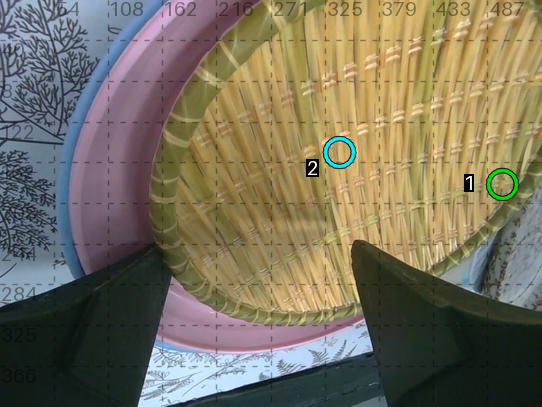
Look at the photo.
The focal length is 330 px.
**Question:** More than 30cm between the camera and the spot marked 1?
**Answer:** no

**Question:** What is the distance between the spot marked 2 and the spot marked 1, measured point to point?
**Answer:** around 9.2cm

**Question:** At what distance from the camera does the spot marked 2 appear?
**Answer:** around 13.5cm

